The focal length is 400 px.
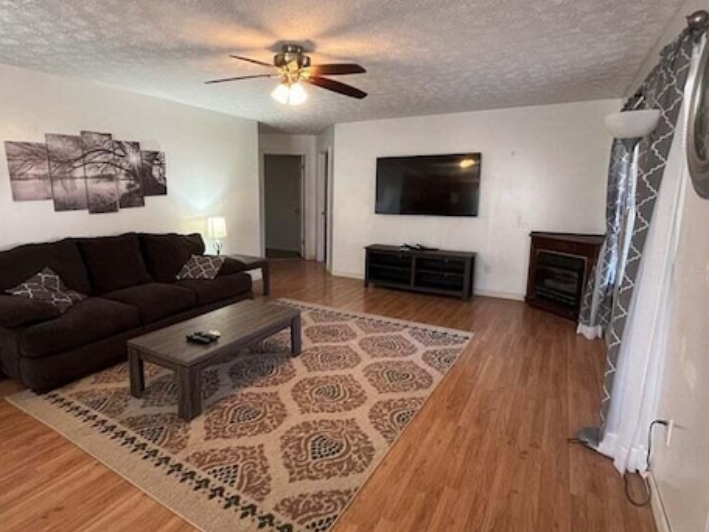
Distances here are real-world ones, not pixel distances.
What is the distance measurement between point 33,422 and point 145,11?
8.00 ft

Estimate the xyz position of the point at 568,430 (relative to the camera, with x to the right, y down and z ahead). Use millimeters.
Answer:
(1213, 935, 2440)

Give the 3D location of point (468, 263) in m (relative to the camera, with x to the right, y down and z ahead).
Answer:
(1.37, -0.05, 4.99)

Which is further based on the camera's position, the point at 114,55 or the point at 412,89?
the point at 412,89

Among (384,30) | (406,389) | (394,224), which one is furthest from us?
(394,224)

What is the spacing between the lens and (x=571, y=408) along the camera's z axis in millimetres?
2674

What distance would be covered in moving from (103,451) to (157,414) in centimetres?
37

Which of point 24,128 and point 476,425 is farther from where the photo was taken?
point 24,128

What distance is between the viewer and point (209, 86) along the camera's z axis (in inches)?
141

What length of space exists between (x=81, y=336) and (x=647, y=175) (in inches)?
137

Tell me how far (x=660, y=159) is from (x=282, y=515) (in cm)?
230

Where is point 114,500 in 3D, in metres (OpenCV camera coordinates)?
(-1.08, 1.04, 1.73)

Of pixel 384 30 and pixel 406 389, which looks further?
pixel 406 389

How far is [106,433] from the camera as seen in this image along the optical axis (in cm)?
215

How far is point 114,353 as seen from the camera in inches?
113

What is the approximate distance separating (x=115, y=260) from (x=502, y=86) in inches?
157

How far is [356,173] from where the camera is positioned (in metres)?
5.87

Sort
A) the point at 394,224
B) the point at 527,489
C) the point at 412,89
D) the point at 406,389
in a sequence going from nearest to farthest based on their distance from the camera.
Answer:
the point at 527,489, the point at 406,389, the point at 412,89, the point at 394,224

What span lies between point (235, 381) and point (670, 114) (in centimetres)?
285

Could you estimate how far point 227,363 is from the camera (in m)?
3.06

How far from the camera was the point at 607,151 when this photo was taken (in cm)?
447

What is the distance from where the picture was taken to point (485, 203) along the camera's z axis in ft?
16.9

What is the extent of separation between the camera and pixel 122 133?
3.76 m
